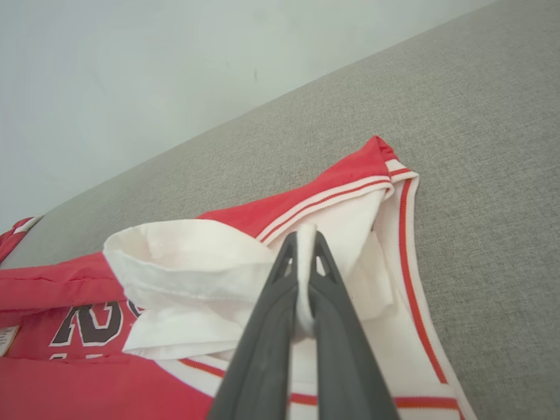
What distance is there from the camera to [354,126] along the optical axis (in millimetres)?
233

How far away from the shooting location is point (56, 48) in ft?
1.811

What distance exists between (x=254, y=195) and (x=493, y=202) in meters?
0.164

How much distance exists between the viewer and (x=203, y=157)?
0.346 m

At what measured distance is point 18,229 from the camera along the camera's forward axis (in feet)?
1.807

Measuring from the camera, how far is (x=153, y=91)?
1.900 feet

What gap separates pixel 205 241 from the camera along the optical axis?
0.466ft

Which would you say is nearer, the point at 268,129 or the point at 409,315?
the point at 409,315

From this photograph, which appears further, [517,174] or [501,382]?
[517,174]

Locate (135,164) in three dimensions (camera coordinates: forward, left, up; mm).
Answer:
(694, 322, 100)

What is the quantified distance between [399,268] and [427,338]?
3.5 cm

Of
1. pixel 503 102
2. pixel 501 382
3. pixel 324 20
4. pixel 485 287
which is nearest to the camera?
pixel 501 382

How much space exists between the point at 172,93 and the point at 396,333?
23.26 inches

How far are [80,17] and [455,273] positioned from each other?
66.0cm

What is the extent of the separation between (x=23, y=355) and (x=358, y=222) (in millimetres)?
295

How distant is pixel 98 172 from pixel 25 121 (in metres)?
0.161

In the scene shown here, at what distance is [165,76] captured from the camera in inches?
21.98

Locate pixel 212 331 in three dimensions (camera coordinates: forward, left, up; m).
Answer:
(0.138, 0.032, -0.058)

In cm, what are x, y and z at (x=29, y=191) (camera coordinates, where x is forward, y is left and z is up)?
(79.4, 63.6, 4.5)

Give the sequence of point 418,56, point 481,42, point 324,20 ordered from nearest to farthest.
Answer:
1. point 481,42
2. point 418,56
3. point 324,20

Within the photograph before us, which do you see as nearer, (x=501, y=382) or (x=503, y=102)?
(x=501, y=382)

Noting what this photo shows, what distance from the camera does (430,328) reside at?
11.0 cm

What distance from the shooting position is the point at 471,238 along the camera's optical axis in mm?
126
